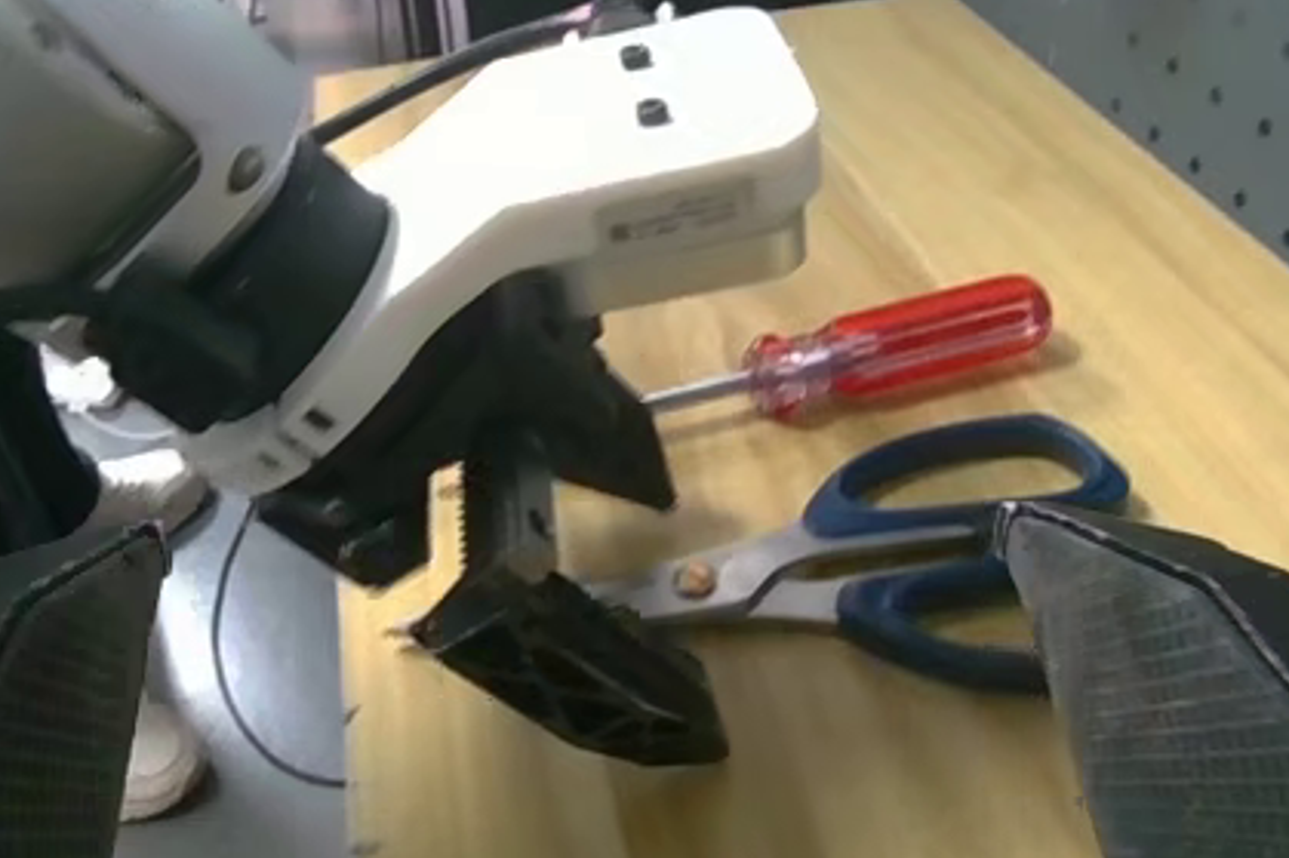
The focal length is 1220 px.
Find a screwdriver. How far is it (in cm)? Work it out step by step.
Position in the image: (945, 330)
Edge pixels: (838, 316), (858, 394)
Span in pixels = √((858 - 838)² + (394 - 316)²) = 81 px
Real span ≈ 2.1 cm
Depth = focal length · real span / span in pixels = 1220 · 2.1 / 81 = 31.6 cm
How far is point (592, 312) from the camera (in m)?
0.199
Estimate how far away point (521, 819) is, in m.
0.240
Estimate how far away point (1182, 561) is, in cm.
8.1
